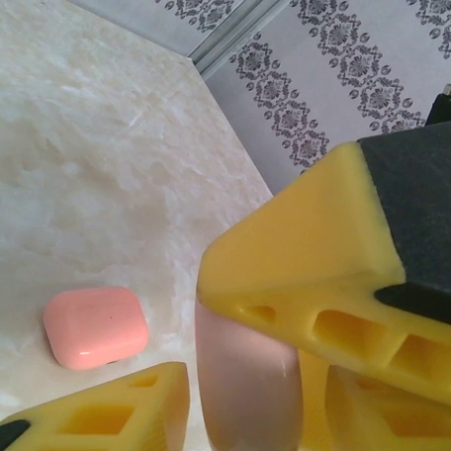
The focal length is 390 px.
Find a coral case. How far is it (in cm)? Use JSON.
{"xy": [95, 326], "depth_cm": 21.0}
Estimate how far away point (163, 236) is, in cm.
33.4
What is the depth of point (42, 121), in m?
0.288
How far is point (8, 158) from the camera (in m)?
0.246
